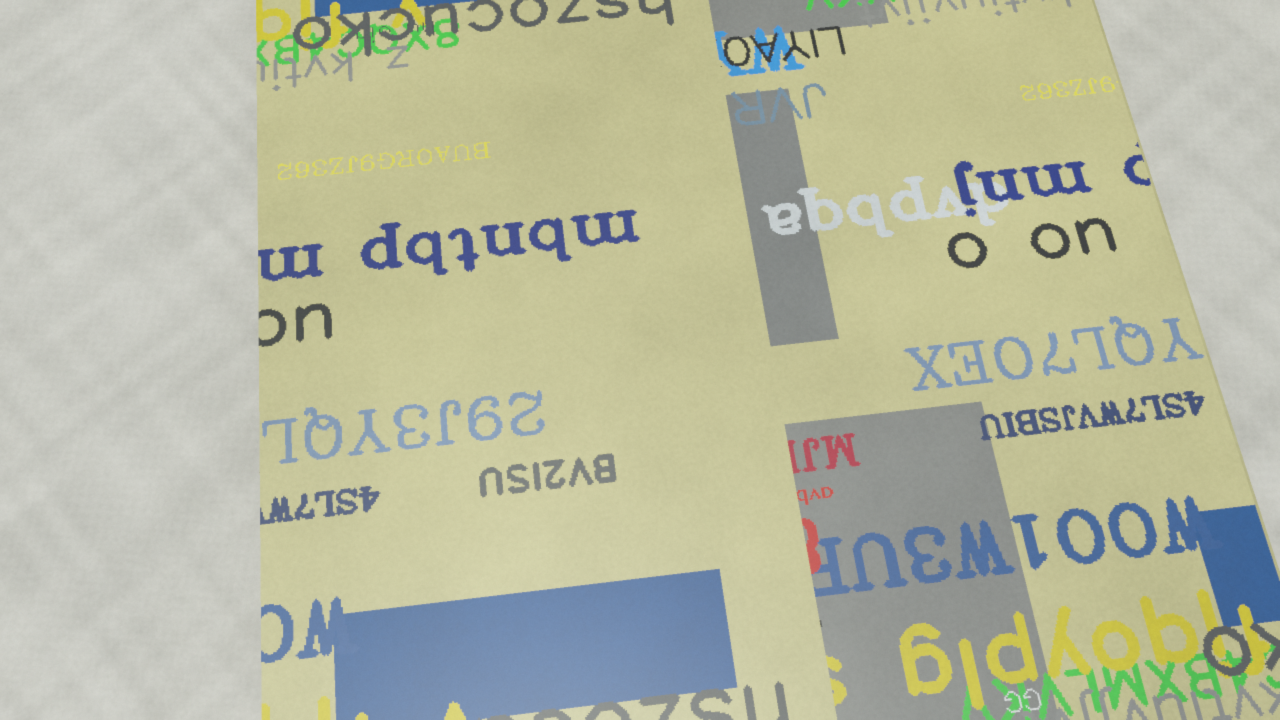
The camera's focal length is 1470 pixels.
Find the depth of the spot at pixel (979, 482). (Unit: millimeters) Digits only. 254
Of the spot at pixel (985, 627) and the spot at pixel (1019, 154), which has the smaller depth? spot at pixel (985, 627)
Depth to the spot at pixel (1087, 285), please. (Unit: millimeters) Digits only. 270
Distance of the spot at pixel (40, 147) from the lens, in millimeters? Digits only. 308
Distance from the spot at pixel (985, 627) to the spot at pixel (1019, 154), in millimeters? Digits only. 95
